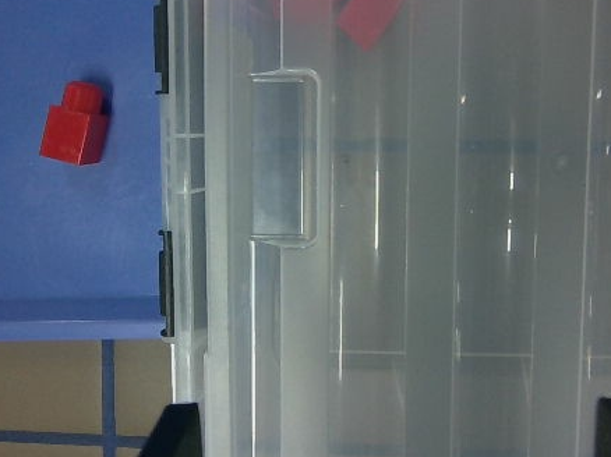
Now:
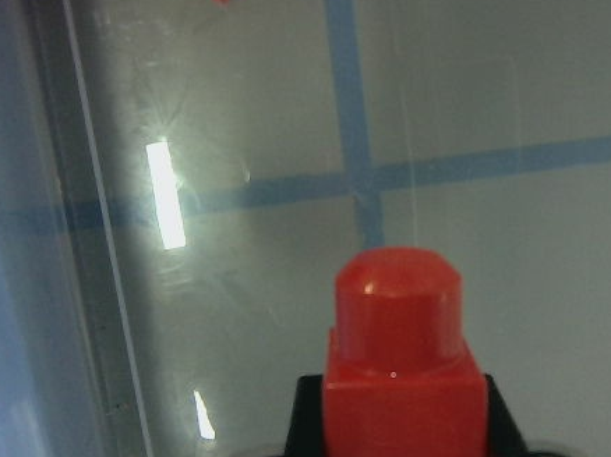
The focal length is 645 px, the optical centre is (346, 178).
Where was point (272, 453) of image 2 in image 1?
on the gripper
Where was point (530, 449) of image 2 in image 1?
on the gripper
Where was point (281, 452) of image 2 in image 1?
on the gripper
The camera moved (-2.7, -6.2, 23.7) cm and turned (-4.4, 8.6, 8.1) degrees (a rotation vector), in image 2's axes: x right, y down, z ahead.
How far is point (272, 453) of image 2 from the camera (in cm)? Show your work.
Same point in image 1: it moves with the camera, so can't triangulate
Depth: about 12.2 cm
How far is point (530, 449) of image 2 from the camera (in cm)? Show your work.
Same point in image 1: it moves with the camera, so can't triangulate
Depth: about 12.0 cm
